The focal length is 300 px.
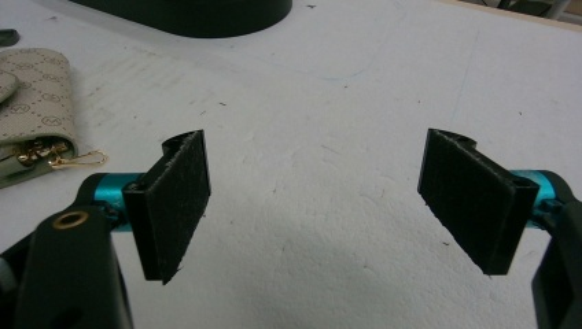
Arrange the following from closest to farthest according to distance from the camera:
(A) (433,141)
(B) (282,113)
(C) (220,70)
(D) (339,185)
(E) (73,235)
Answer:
(E) (73,235), (A) (433,141), (D) (339,185), (B) (282,113), (C) (220,70)

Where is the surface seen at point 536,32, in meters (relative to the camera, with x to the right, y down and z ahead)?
(0.232, -0.125, 0.280)

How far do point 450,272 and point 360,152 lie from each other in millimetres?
77

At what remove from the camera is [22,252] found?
6.2 cm

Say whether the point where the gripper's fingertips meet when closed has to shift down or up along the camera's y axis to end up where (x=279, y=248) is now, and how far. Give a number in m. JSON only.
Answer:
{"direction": "down", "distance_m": 0.032}

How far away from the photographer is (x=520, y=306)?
12.0cm

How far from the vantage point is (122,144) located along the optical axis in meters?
0.18

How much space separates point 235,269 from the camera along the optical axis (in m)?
0.13

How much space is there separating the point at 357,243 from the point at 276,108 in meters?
0.11

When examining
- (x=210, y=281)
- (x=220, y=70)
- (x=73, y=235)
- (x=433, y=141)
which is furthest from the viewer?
(x=220, y=70)

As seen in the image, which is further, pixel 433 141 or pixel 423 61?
pixel 423 61

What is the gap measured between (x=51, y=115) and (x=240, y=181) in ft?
0.37

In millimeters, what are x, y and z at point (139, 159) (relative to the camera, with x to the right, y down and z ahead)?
(-87, -3, 172)

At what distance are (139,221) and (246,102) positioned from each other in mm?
148

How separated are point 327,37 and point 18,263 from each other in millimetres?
264

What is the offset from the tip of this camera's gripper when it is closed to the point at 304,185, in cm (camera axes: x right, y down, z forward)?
(-0.2, 0.5, 4.8)

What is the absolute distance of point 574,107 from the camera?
20.6 centimetres

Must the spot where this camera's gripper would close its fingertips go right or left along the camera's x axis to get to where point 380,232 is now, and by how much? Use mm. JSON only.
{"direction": "right", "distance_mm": 34}

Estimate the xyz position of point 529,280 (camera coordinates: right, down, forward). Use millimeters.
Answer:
(102, 50, 127)

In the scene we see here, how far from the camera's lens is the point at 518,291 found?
124mm

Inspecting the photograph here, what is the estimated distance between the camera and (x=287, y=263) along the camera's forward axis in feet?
0.43

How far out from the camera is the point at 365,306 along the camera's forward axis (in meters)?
0.12

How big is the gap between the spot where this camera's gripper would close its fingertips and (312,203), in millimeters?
43

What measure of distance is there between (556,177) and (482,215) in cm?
2.3

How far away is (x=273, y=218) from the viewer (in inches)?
5.78

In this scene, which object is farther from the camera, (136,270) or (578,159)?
(578,159)

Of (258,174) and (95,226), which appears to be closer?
(95,226)
